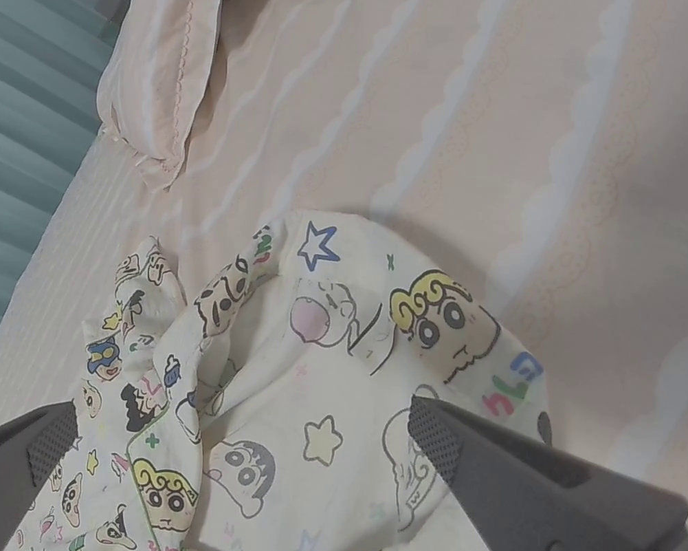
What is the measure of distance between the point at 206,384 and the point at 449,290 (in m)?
0.132

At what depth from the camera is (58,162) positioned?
1097 mm

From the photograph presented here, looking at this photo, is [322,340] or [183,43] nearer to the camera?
[322,340]

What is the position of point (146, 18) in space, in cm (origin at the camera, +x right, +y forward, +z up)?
(-22.6, 32.4, 32.0)

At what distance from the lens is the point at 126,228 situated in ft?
1.286

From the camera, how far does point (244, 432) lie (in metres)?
0.184

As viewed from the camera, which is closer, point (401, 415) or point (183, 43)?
point (401, 415)

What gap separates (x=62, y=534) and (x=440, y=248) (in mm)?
413

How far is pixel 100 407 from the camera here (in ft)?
0.839

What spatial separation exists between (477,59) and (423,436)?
0.201 meters

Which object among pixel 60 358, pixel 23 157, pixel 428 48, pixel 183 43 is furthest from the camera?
pixel 23 157

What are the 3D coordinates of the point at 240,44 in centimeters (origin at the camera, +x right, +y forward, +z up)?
(-12.1, 39.5, 30.3)

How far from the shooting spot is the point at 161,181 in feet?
1.225

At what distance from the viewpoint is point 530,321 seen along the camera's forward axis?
14.3 centimetres

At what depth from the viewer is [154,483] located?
0.563ft

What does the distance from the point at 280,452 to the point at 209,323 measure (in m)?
0.076

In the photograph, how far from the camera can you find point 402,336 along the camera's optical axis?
0.154 meters

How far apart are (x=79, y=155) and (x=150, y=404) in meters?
1.453

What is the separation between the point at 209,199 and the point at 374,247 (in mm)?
207

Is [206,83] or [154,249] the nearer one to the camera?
[154,249]

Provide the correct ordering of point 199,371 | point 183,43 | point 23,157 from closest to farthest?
point 199,371, point 183,43, point 23,157

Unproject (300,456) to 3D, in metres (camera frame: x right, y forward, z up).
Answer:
(-0.018, 0.169, -0.090)

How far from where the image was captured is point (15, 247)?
1.087 meters
